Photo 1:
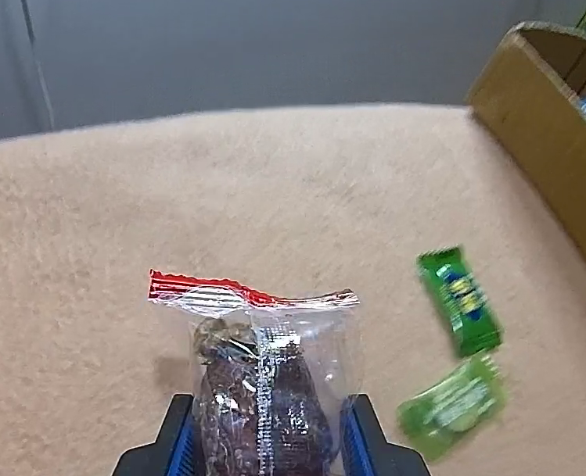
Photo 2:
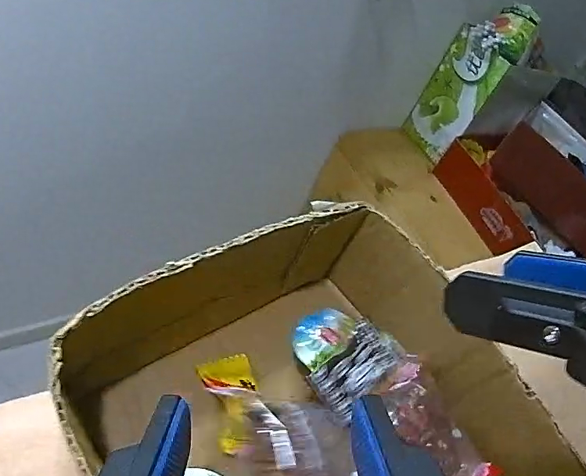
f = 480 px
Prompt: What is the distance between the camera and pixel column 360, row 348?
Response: 21.8 cm

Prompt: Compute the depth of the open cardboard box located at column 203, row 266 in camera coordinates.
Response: 18.2 cm

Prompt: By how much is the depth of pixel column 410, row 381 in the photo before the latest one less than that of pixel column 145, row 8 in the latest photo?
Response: 28.7 cm

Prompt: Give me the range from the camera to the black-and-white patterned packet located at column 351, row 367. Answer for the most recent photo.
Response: 20.9 cm

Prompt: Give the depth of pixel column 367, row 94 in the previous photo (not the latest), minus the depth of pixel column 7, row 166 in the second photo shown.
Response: 30.4 cm

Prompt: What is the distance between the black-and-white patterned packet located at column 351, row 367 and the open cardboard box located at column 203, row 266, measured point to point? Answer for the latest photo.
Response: 8.2 cm

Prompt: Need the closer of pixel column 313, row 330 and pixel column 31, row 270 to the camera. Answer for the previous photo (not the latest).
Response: Pixel column 313, row 330

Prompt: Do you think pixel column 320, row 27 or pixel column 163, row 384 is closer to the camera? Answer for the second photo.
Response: Pixel column 163, row 384

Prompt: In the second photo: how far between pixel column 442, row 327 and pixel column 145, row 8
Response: 43.6 cm

